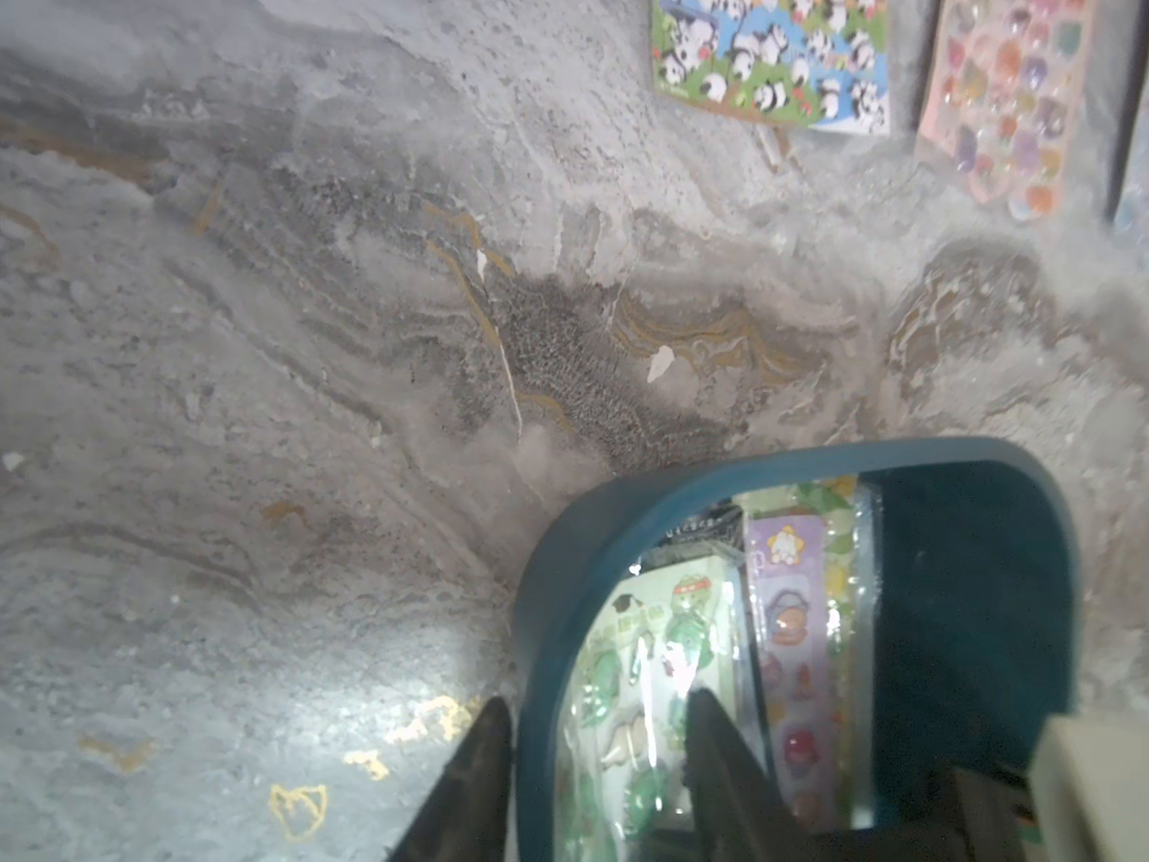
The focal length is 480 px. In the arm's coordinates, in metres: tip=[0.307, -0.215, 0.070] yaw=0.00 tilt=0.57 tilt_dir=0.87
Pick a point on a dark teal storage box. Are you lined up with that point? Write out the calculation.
Dark teal storage box: pixel (979, 543)
Spot straight below the gripper: (530, 611)
Gap right in the image ≈ 0.143 m
Gap up in the image ≈ 0.016 m
Image right, in the arm's axes = (cos(yaw), sin(yaw)) = (cos(0.00), sin(0.00)) = (1.000, 0.000)
Image up, in the arm's axes = (-sin(yaw), cos(yaw)) = (0.000, 1.000)
Move = gap right · image right + gap up · image up = 0.143 · (1.000, 0.000) + 0.016 · (0.000, 1.000) = (0.143, 0.016) m
New position = tip + move = (0.307, -0.215) + (0.143, 0.016) = (0.450, -0.199) m
Length of the move = √(0.143² + 0.016²) = 0.144 m
Lined up (within 0.02 m)? 0.144 ≥ 0.02, so no
